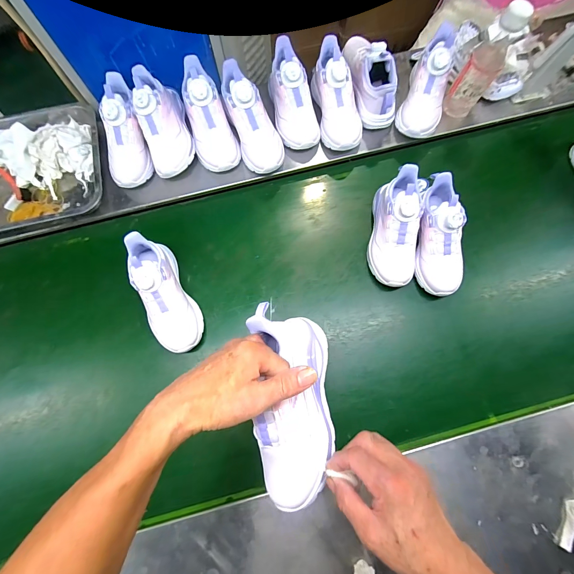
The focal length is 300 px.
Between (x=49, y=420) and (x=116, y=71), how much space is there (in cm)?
67.5

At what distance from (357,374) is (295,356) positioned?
0.787ft

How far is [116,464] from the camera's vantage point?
0.773ft

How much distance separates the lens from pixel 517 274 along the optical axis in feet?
1.98

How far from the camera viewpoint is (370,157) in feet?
2.19

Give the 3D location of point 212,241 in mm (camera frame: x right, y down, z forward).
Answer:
(-151, -94, 612)

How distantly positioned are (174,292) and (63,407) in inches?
12.06

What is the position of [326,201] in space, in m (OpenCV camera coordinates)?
(0.085, -0.183, 0.644)

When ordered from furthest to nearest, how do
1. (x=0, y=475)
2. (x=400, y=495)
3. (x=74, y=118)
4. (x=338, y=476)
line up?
(x=74, y=118) → (x=0, y=475) → (x=338, y=476) → (x=400, y=495)

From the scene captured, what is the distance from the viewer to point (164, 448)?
240 millimetres

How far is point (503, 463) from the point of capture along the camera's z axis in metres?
0.49

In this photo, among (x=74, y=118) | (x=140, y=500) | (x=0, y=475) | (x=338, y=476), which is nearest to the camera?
(x=140, y=500)

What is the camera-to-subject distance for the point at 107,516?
0.22 m

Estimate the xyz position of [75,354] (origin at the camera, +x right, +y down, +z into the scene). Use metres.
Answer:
(-0.401, 0.129, 0.569)

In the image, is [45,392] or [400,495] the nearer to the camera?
[400,495]

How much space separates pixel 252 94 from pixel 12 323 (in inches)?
24.76

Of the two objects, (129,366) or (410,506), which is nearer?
(410,506)

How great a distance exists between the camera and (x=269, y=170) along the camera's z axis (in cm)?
60.0

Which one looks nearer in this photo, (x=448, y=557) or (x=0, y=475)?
(x=448, y=557)

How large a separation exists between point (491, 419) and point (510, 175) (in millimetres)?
526

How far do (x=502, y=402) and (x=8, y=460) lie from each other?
0.90 meters

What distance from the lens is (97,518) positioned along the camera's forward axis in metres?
0.22

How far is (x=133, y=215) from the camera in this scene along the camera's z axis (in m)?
0.63
